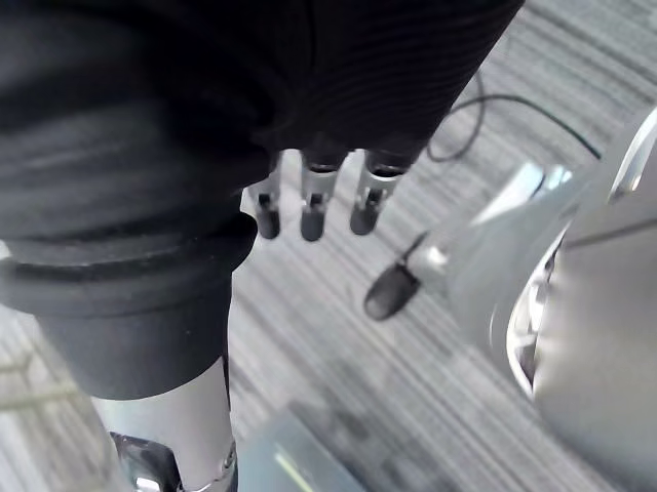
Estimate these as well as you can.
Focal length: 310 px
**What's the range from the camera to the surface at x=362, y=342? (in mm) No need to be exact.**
618 millimeters

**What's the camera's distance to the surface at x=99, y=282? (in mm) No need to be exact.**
48 millimeters

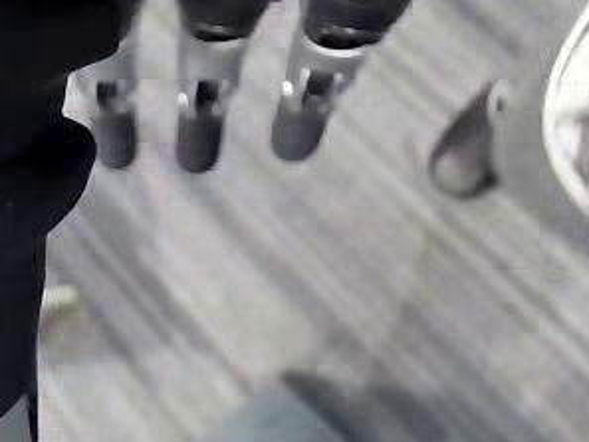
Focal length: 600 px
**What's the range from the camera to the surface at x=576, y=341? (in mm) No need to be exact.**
609 millimeters

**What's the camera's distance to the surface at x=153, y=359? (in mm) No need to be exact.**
738 millimeters

